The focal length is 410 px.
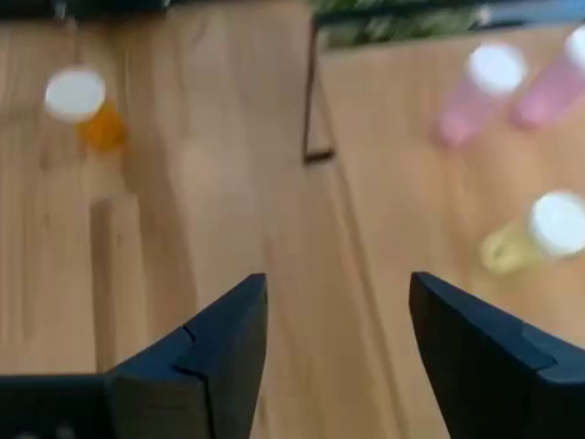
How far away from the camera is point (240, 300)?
87 mm

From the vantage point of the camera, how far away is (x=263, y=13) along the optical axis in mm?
458

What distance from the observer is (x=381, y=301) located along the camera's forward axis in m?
0.216

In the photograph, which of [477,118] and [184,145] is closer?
[477,118]

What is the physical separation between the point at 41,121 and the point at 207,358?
1.423 feet

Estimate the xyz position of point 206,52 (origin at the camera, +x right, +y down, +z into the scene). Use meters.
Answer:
(-0.092, -0.178, 0.439)

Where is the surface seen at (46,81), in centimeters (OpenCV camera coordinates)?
(-25.0, -14.0, 42.3)

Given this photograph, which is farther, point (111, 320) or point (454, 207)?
point (111, 320)

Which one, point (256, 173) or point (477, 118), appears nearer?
point (477, 118)

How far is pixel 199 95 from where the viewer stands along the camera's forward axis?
1.385 ft

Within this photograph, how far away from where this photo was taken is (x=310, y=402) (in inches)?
13.22

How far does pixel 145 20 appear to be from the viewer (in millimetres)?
450

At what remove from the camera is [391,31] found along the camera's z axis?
288mm

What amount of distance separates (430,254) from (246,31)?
0.342 meters

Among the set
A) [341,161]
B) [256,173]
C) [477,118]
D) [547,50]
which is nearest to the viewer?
[477,118]

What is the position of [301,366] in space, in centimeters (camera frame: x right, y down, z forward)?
(0.8, 12.3, 34.5)

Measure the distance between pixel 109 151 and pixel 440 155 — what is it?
0.309 metres

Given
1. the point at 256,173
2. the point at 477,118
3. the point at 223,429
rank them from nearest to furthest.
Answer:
the point at 223,429
the point at 477,118
the point at 256,173

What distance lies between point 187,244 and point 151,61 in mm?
204

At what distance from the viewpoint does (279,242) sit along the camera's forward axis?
37.6 centimetres

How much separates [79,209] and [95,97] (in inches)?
4.14

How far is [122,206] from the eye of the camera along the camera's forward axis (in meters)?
0.384

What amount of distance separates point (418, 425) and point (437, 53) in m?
0.224
